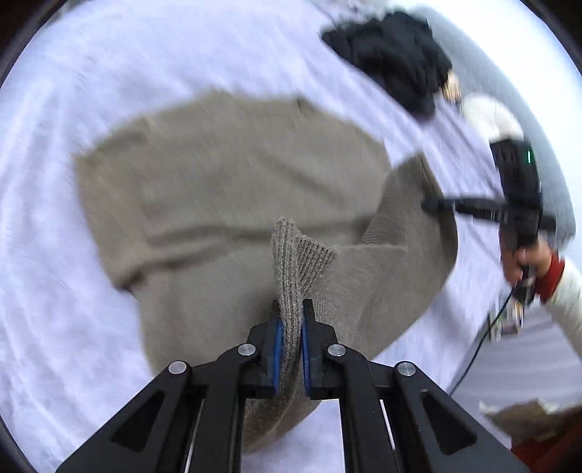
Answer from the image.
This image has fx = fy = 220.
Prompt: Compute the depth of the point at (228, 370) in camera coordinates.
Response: approximately 6.5 centimeters

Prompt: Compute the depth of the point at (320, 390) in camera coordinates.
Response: approximately 6.3 centimeters

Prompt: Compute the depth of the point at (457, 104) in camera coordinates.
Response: approximately 59.8 centimeters

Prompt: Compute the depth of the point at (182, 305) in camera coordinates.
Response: approximately 17.2 centimeters

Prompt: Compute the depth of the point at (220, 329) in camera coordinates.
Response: approximately 18.2 centimeters

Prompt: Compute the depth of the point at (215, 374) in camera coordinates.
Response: approximately 6.2 centimeters

